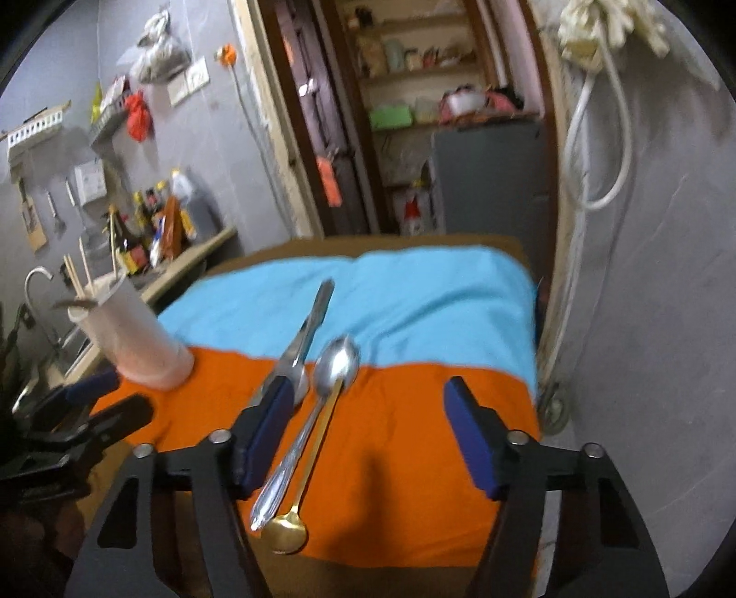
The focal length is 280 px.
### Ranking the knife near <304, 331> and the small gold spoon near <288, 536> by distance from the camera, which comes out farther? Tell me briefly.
Looks like the knife.

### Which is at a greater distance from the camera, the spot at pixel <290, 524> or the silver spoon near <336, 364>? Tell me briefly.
The silver spoon near <336, 364>, I'd say.

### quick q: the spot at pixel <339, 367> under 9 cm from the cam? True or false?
False.

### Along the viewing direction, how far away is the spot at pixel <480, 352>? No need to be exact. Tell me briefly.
The depth is 22 cm.

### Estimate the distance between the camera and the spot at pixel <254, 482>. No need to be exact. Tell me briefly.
That's 6 cm.

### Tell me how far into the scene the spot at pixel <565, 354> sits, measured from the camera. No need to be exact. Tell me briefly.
Depth: 76 cm.

